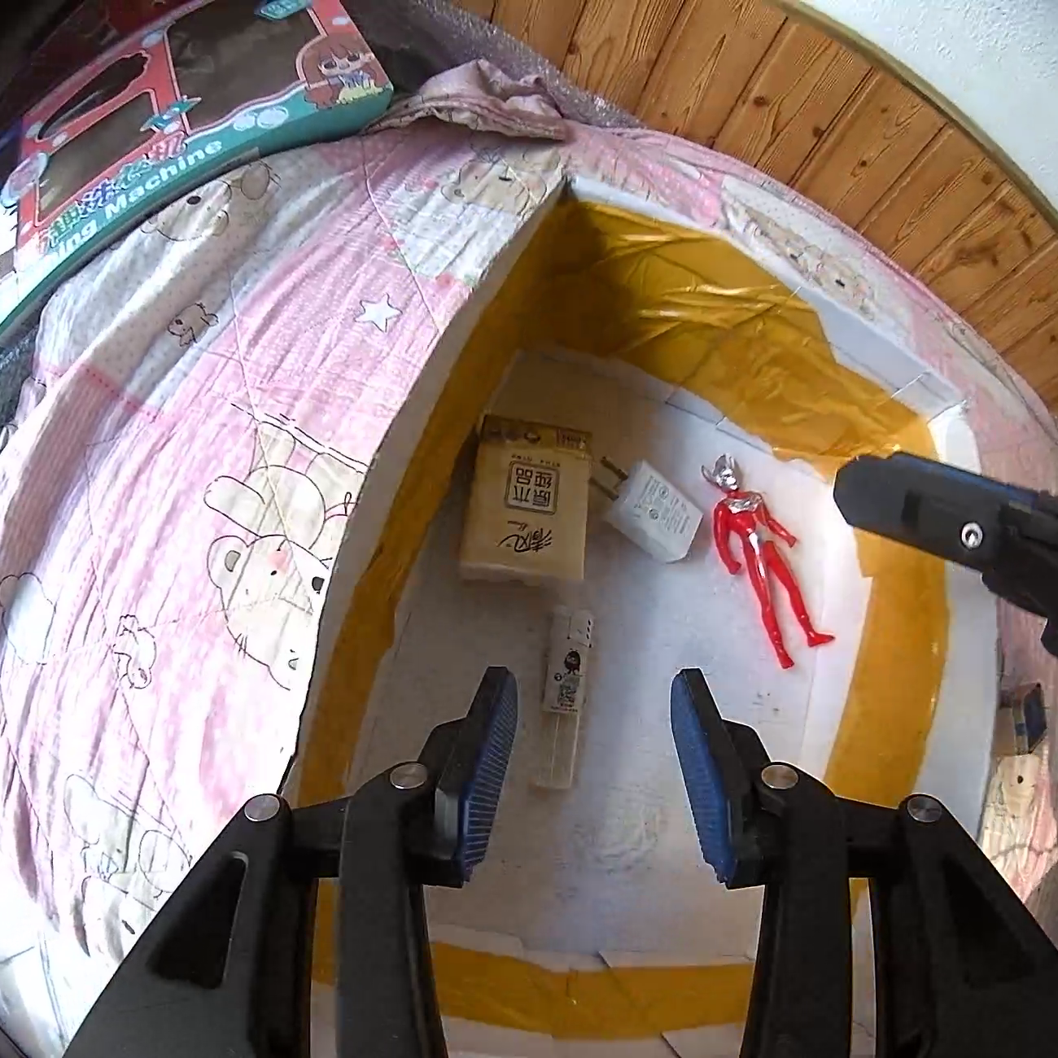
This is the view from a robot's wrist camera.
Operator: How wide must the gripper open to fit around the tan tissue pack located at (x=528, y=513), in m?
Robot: 0.053
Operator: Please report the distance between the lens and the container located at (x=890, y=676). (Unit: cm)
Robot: 20.7
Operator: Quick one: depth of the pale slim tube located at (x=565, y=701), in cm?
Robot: 22.0
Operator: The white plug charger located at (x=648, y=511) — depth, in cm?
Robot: 23.9
